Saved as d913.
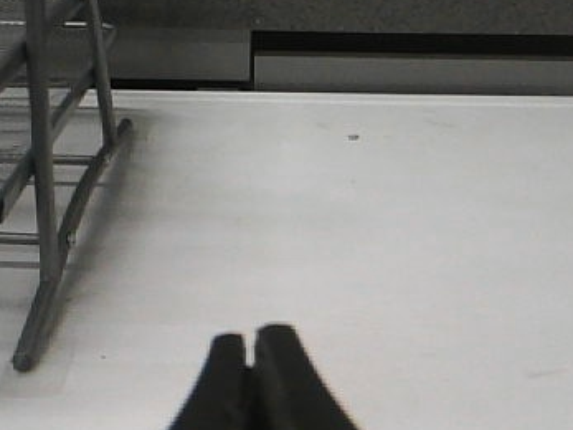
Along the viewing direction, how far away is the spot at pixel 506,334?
approx. 419 millimetres
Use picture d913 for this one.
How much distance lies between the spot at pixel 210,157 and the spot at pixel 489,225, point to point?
approx. 199 millimetres
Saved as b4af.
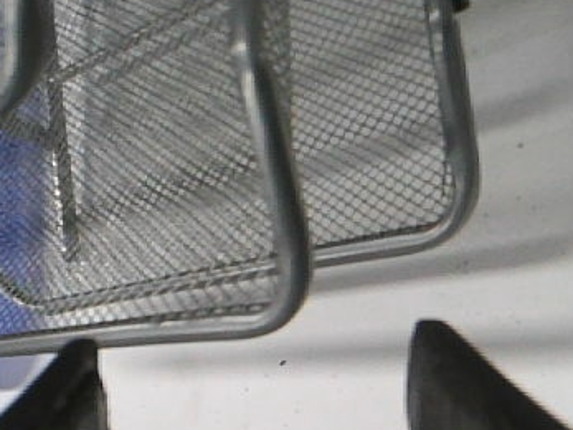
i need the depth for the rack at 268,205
approx. 140 millimetres
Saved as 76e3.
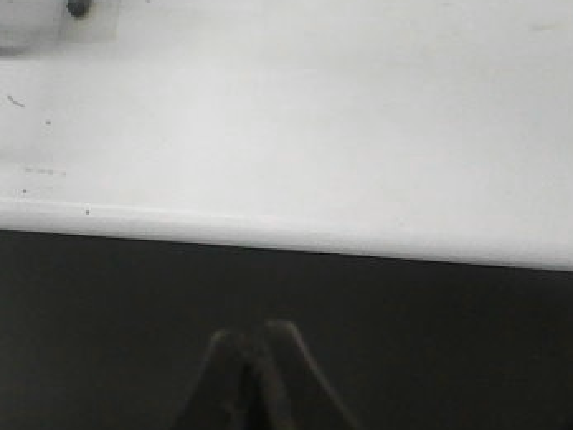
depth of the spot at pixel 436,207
approx. 385 millimetres
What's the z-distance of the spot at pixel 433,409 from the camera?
approx. 1096 millimetres
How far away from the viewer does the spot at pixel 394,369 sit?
approx. 1113 millimetres
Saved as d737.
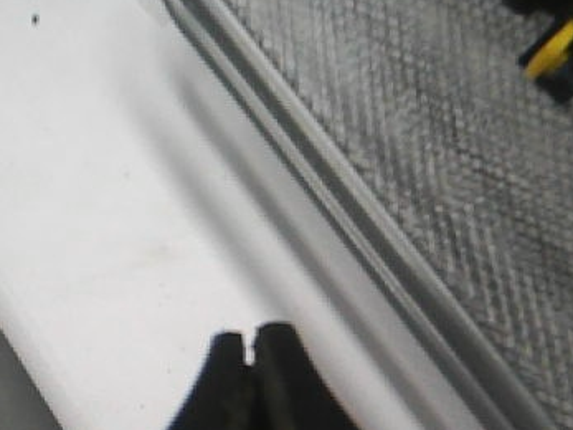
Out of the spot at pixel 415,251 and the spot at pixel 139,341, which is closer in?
the spot at pixel 415,251
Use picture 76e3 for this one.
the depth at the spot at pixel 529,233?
approx. 382 millimetres
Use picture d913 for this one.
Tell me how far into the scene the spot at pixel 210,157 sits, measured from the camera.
approx. 583 millimetres
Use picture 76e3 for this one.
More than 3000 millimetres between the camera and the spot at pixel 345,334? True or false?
false
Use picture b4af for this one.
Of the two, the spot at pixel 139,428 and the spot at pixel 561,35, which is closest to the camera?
the spot at pixel 561,35
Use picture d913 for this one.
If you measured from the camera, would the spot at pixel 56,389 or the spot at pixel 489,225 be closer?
the spot at pixel 56,389
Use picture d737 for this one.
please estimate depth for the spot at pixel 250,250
approx. 257 millimetres
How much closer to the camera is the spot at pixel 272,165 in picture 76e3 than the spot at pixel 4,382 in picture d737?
573 millimetres
